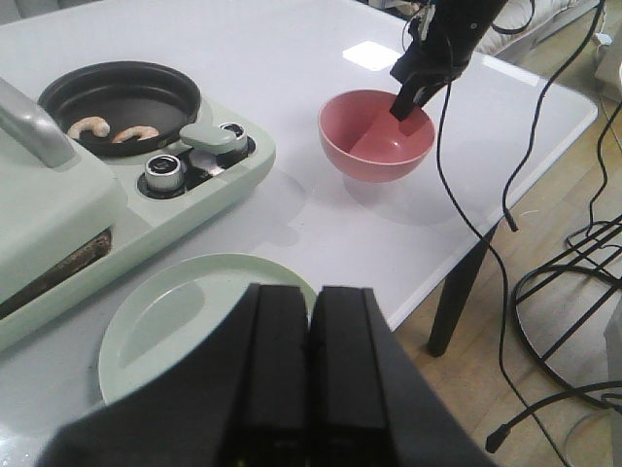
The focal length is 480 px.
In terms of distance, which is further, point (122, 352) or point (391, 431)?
point (122, 352)

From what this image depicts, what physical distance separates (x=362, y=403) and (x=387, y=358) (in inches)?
0.55

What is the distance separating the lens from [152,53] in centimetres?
76.0

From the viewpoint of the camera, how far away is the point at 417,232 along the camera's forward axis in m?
0.529

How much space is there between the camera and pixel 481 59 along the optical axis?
2.786 ft

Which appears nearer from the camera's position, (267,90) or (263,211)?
(263,211)

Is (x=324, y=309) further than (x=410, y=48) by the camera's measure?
No

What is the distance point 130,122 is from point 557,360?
1278mm

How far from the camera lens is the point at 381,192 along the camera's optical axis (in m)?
0.572

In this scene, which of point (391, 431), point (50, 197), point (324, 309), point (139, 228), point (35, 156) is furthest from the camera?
point (139, 228)

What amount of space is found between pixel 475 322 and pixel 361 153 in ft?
3.189

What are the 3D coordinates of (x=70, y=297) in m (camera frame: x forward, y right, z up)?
(0.381, -0.192, -0.068)

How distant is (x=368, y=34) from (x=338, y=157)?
458 millimetres

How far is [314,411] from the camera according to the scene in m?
0.079

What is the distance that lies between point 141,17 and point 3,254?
0.651 metres

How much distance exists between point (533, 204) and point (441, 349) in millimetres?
805

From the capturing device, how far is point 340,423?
6.9 cm

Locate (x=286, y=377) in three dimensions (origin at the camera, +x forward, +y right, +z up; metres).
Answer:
(0.080, -0.004, -0.028)

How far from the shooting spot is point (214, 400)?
7.0 centimetres

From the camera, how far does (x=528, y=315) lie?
141.3 centimetres

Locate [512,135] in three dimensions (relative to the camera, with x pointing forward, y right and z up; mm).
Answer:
(683, 286, 108)

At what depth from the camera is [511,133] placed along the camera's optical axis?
2.253 feet

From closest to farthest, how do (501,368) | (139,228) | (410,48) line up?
(139,228) → (410,48) → (501,368)
